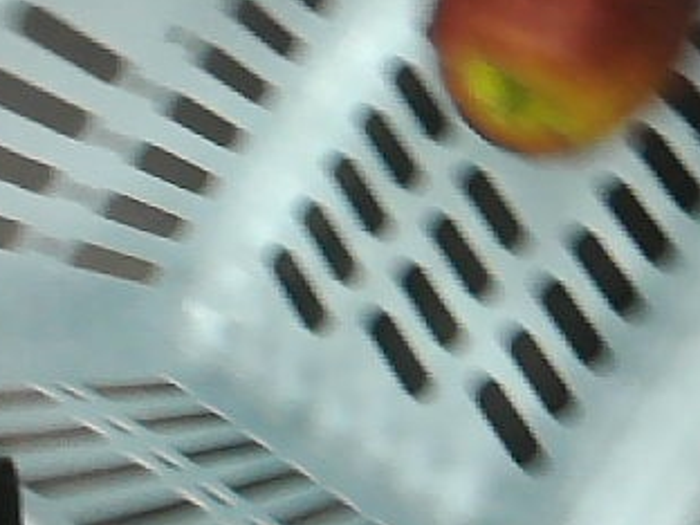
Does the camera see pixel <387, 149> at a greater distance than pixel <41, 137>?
yes

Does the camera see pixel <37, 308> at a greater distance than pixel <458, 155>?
no

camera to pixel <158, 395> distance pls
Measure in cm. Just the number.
33.7

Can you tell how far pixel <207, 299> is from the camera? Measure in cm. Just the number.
35.7

